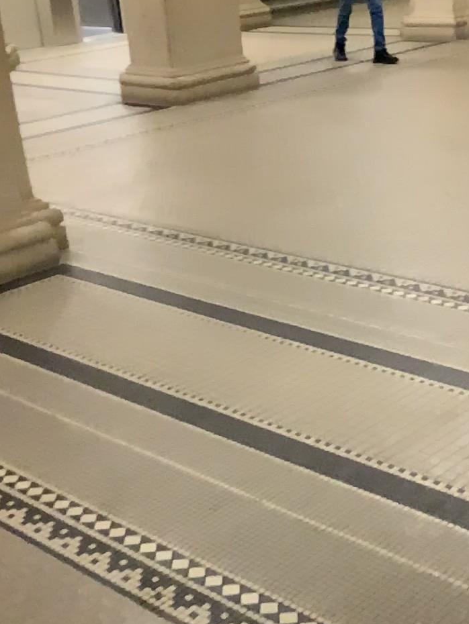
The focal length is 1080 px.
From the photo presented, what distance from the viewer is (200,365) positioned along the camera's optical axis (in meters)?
3.82

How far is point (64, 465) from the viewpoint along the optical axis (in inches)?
125

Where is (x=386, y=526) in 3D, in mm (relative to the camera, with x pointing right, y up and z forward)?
(391, -552, 2722)

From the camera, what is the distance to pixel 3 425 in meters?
3.48

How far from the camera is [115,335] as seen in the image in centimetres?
416

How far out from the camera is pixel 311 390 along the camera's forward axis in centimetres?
354

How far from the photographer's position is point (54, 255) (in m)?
5.07

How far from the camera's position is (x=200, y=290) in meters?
4.55

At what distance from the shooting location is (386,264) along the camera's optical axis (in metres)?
4.63

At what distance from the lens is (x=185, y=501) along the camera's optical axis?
2.94 meters
